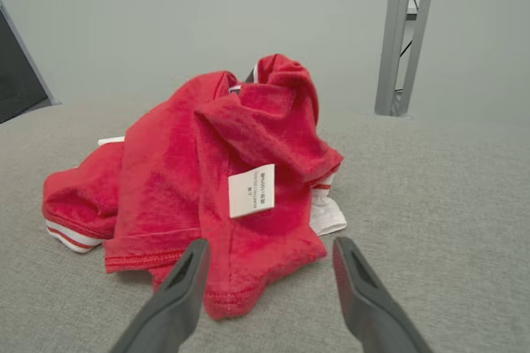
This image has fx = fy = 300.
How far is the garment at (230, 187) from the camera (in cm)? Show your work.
Physical size ~ 15.2 cm
Endpoints: (107, 272), (315, 130)
Apparent size = sqrt((315 - 107)**2 + (272 - 130)**2) = 252 px
Depth = focal length * physical size / apparent size = 300 * 15.2 / 252 = 18.1 cm
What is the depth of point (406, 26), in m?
0.534
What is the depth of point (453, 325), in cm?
15.9
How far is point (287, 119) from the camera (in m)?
0.171
